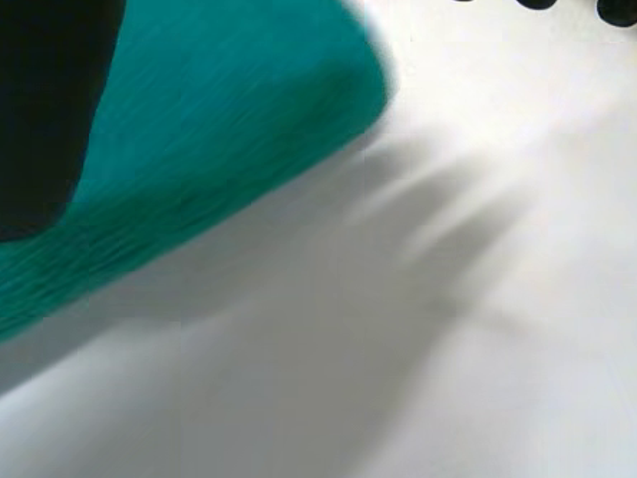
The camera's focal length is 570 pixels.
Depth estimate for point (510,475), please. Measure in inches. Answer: About 6.7 in.
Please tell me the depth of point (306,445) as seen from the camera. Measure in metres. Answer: About 0.154 m.
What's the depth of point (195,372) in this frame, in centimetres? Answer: About 15.6 cm.
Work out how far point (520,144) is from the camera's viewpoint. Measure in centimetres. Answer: About 30.2 cm.
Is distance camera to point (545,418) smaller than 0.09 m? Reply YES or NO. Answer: NO.
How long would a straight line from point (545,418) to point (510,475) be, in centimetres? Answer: About 2.9 cm.
